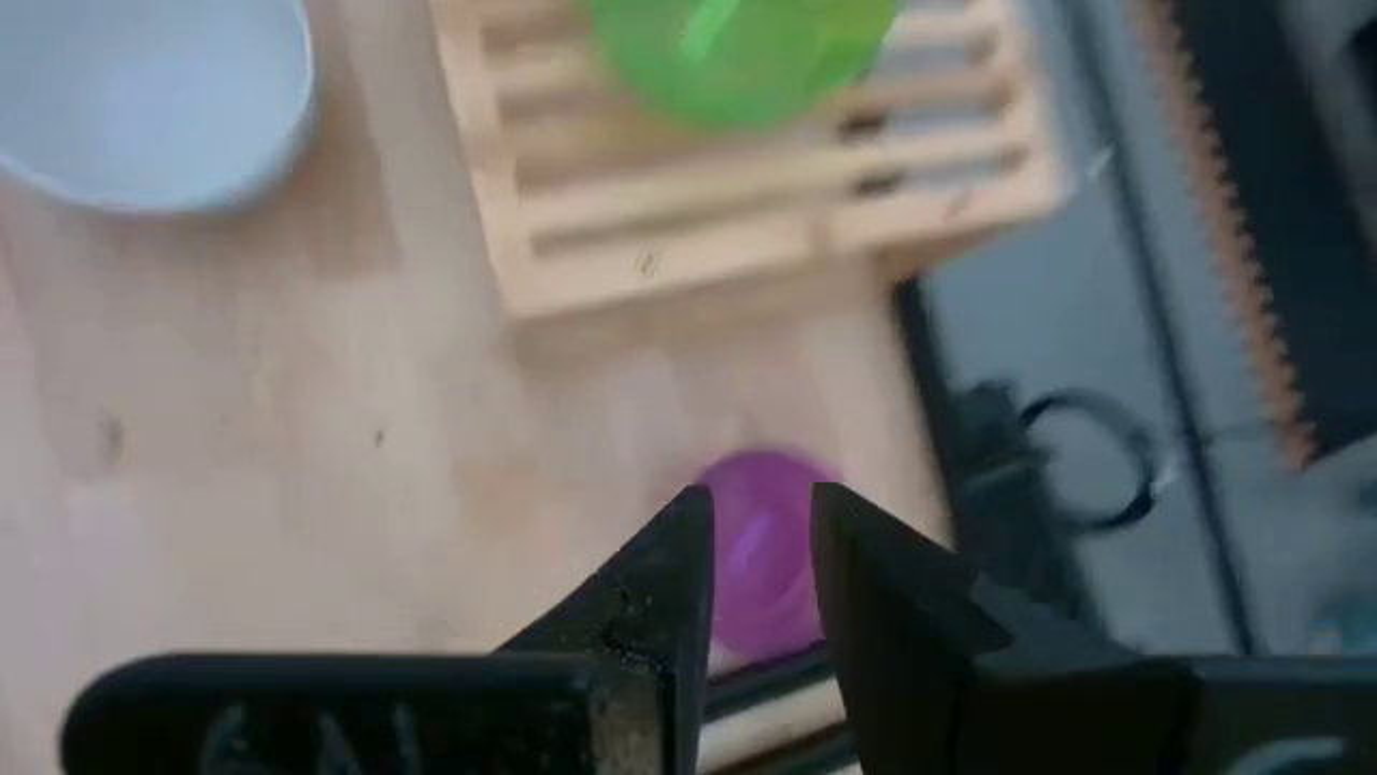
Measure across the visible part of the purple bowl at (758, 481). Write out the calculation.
True size ≈ 12.3 cm
Opposite edges: (768, 451), (768, 657)
Apparent size = 657 − 451 = 206 px
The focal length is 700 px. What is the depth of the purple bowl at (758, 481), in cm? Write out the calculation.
Distance from the camera = focal length × true size / apparent size = 700 × 12.3 / 206 = 41.8 cm
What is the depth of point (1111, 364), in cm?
149.9
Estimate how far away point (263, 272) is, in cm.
38.3
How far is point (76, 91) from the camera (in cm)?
34.3
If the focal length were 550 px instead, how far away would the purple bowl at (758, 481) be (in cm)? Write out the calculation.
Distance from the camera = focal length × true size / apparent size = 550 × 12.3 / 206 = 32.8 cm
